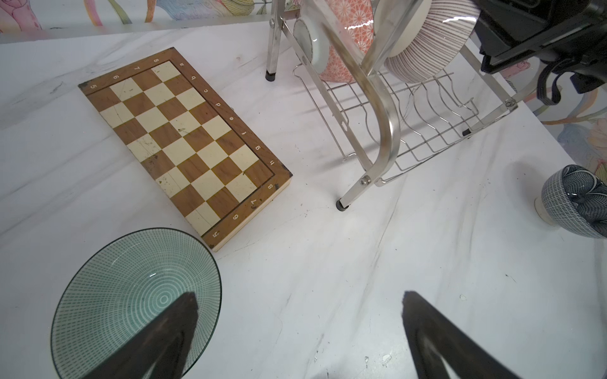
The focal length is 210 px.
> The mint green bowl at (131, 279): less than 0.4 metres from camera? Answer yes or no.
Yes.
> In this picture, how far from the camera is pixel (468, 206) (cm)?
It's about 34.9 centimetres away.
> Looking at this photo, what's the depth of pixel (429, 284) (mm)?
Its depth is about 287 millimetres.
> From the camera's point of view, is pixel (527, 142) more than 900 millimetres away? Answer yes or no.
No.
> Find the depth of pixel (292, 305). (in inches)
Roughly 9.5 inches from the viewpoint.
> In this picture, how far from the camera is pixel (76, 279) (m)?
The depth is 0.163 metres.
